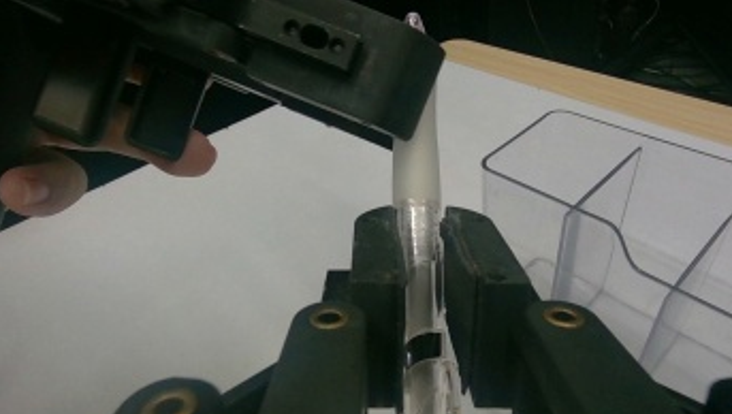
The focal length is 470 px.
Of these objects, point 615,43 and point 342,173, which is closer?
point 342,173

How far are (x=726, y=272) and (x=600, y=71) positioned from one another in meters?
1.538

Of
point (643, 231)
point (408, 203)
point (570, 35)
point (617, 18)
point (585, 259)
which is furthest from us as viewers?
point (617, 18)

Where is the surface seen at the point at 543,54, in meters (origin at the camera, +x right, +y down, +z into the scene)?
(0.543, -0.467, 1.414)

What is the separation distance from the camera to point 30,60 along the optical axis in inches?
5.26

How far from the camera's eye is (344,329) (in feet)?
0.212

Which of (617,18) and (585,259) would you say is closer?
(585,259)

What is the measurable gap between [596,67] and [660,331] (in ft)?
5.258

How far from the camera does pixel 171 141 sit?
0.510 feet

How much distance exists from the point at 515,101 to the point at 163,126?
1.178 ft

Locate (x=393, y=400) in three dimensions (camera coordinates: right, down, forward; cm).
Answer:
(0.5, 3.1, 7.4)

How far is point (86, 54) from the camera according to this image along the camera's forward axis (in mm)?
121

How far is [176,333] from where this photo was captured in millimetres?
284

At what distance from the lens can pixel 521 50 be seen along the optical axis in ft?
4.740

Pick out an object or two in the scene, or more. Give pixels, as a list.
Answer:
- clear pen [419,193]

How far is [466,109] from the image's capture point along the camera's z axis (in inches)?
17.32

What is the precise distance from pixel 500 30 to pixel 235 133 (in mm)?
1239

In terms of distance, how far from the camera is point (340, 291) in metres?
0.077
